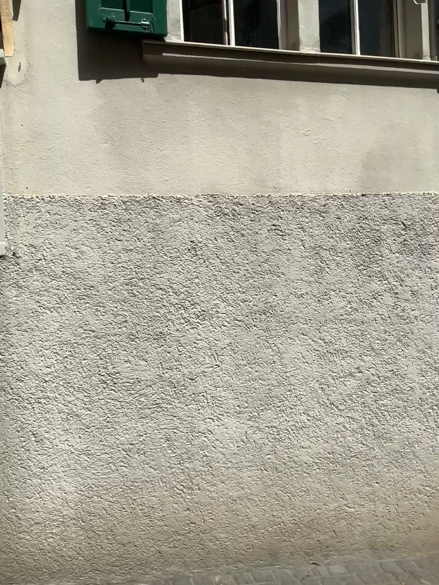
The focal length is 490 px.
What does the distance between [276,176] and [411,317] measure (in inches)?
45.1

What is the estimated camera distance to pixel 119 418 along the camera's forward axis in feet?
7.95

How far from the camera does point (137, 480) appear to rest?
2453mm

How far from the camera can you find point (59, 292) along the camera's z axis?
2.33m

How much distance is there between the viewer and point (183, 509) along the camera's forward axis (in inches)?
99.1

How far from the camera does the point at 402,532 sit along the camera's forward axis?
287 centimetres

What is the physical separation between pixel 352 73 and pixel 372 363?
162cm

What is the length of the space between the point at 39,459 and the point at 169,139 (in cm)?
168

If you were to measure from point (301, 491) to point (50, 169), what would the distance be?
2.14 m

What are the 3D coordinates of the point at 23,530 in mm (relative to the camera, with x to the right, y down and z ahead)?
(-937, 1136, 2316)

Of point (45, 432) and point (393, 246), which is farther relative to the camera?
point (393, 246)

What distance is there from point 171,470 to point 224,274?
3.43 feet

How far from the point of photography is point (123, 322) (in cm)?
242

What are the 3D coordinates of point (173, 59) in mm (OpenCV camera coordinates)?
(-233, -1156, 2438)

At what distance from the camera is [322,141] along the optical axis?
2.67 m

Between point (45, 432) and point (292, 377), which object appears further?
point (292, 377)

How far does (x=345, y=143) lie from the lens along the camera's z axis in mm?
2709

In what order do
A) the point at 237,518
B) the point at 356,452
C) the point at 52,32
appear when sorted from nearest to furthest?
the point at 52,32 → the point at 237,518 → the point at 356,452

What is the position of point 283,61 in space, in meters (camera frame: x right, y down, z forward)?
(0.33, -1.21, 2.59)

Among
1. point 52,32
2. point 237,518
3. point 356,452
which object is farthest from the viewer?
point 356,452

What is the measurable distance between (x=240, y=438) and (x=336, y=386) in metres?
0.62

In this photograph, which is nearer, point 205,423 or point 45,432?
point 45,432

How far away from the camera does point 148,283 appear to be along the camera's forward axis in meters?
2.44
